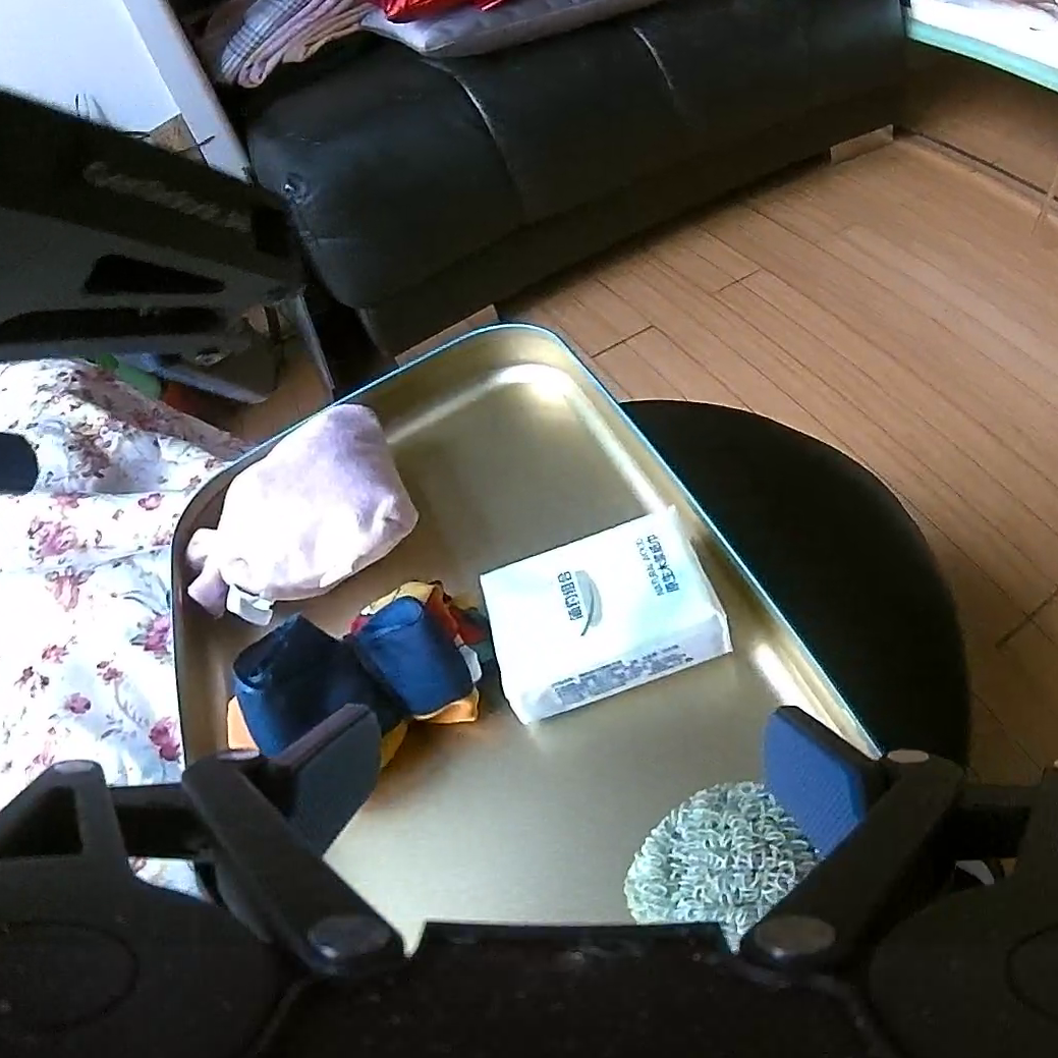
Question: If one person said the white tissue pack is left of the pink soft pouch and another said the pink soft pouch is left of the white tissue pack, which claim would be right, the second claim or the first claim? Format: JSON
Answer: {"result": "the second claim"}

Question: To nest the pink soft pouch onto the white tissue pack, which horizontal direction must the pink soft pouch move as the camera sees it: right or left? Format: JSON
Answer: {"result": "right"}

